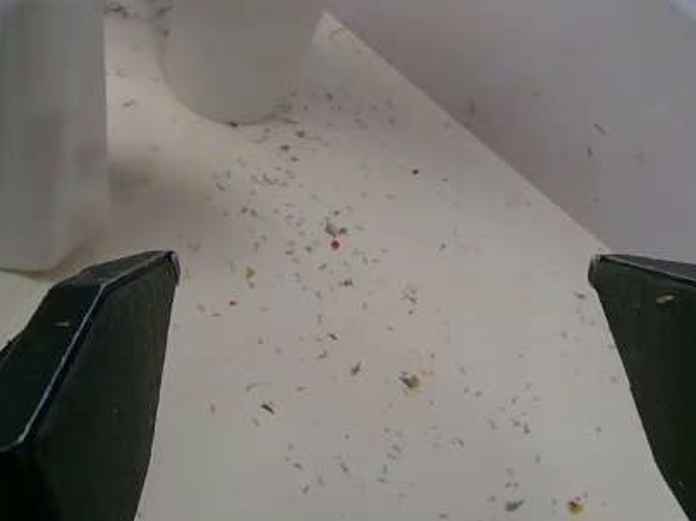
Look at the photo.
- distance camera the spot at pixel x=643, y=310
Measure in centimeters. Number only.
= 9.2
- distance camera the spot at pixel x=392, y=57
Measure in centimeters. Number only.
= 48.1
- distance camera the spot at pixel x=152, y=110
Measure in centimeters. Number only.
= 37.0
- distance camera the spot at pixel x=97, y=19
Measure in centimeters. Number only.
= 21.3
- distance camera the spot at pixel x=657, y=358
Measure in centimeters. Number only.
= 8.9
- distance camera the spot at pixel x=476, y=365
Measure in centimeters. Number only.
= 37.7
